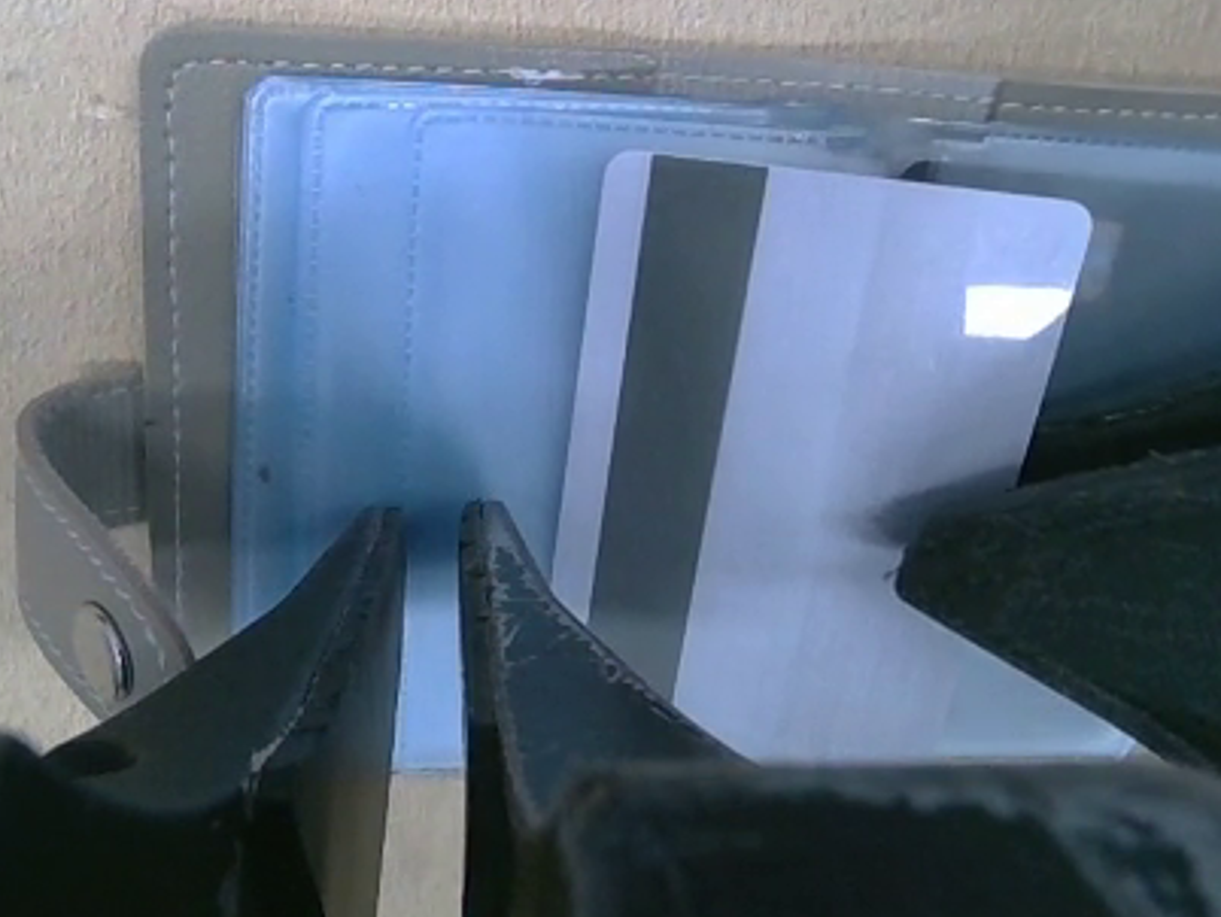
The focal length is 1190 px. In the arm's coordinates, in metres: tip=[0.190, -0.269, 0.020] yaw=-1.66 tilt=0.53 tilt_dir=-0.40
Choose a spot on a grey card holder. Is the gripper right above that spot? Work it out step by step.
Grey card holder: pixel (110, 623)
Going straight down, the gripper lands at: (429, 527)
Error right in the picture ≈ -0.034 m
Error up in the picture ≈ 0.009 m (measured in the arm's xy plane; from this camera angle, the point appears below the landing spot)
Picture right, in the arm's axes = (cos(yaw), sin(yaw)) = (cos(-1.66), sin(-1.66)) = (-0.089, -0.996)
Picture up, in the arm's axes = (-sin(yaw), cos(yaw)) = (0.996, -0.089)
Move = error right × picture right + error up × picture up = -0.034 × (-0.089, -0.996) + 0.009 × (0.996, -0.089) = (0.012, 0.033) m
Target = tip + move = (0.190, -0.269) + (0.012, 0.033) = (0.202, -0.236) m
Length of the move = √(0.012² + 0.033²) = 0.035 m
Lined up (within 0.02 m)? 0.035 ≥ 0.02, so no
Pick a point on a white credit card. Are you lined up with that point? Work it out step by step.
White credit card: pixel (821, 347)
Going straight down, the gripper lands at: (429, 527)
Error right in the picture ≈ 0.046 m
Error up in the picture ≈ 0.024 m
Picture right, in the arm's axes = (cos(yaw), sin(yaw)) = (cos(-1.66), sin(-1.66)) = (-0.089, -0.996)
Picture up, in the arm's axes = (-sin(yaw), cos(yaw)) = (0.996, -0.089)
Move = error right × picture right + error up × picture up = 0.046 × (-0.089, -0.996) + 0.024 × (0.996, -0.089) = (0.020, -0.048) m
Target = tip + move = (0.190, -0.269) + (0.020, -0.048) = (0.210, -0.317) m
Length of the move = √(0.020² + (-0.048)²) = 0.052 m
Lined up (within 0.02 m)? 0.052 ≥ 0.02, so no
